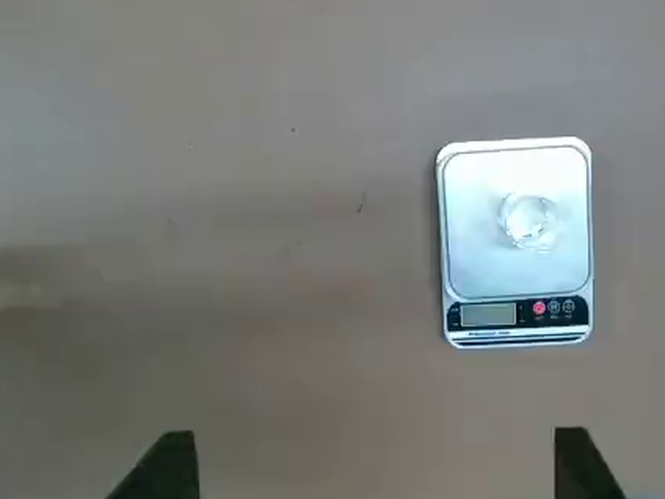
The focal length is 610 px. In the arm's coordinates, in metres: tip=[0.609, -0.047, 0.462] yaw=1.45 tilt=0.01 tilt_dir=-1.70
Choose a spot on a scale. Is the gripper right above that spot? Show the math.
Scale: pixel (512, 196)
Spot straight below the gripper: (411, 221)
Error right in the image ≈ 0.094 m
Error up in the image ≈ 0.028 m
Image right, in the arm's axes = (cos(yaw), sin(yaw)) = (cos(1.45), sin(1.45)) = (0.121, 0.993)
Image up, in the arm's axes = (-sin(yaw), cos(yaw)) = (-0.993, 0.121)
Move = error right × image right + error up × image up = 0.094 × (0.121, 0.993) + 0.028 × (-0.993, 0.121) = (-0.016, 0.097) m
Target = tip + move = (0.609, -0.047) + (-0.016, 0.097) = (0.593, 0.050) m
Length of the move = √((-0.016)² + 0.097²) = 0.098 m
Lined up (within 0.02 m)? 0.098 ≥ 0.02, so no
